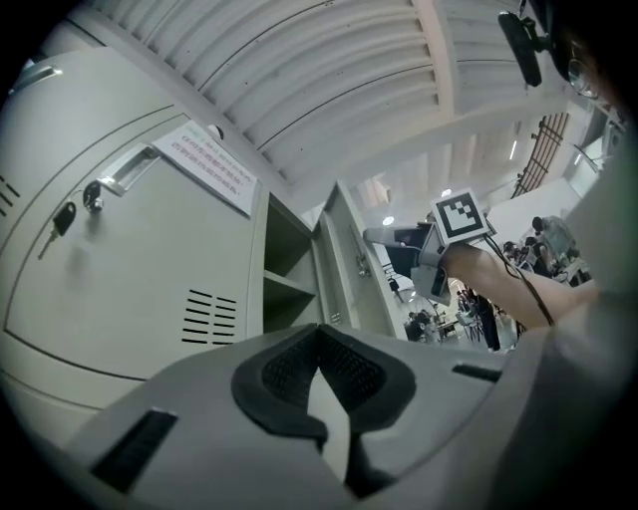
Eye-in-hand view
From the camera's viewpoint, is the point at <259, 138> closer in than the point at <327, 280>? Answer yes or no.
no
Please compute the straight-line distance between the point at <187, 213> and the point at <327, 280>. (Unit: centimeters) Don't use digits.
forty centimetres
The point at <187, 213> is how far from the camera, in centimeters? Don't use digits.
seventeen centimetres
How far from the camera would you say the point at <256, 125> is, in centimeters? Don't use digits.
ninety-eight centimetres
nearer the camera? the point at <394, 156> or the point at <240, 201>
the point at <240, 201>
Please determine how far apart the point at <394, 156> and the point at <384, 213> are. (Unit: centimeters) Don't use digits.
four hundred fifty-seven centimetres
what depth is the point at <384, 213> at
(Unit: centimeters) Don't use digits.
five hundred twenty-eight centimetres
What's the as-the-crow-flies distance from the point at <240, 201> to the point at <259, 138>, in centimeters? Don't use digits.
one hundred twenty-five centimetres
